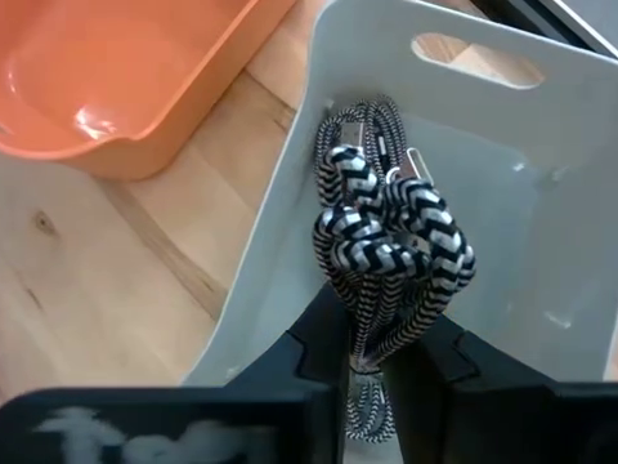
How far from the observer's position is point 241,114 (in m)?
0.243

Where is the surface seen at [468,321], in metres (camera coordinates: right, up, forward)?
(0.082, -0.046, 0.211)

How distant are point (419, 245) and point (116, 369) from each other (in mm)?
206

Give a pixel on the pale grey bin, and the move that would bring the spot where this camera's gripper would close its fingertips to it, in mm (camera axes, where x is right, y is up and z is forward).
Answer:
(565, 221), offset (101, 23, 76)

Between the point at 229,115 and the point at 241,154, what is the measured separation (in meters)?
0.025

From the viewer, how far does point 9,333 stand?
9.04 inches

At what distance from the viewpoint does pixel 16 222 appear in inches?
9.48

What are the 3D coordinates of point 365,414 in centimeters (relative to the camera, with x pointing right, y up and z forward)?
(2.5, -8.2, 18.6)

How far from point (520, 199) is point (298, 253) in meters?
0.124

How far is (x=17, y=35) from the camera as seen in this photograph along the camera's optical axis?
0.249 meters

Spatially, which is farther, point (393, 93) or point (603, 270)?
point (393, 93)

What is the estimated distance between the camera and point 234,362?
0.200 m

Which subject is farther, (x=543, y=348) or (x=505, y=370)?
(x=543, y=348)

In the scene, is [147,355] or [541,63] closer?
[541,63]

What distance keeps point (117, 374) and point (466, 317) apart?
18.3cm

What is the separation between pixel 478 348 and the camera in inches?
2.63

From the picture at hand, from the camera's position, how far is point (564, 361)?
0.157 meters

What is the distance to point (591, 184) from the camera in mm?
173

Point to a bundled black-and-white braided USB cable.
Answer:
[392,245]
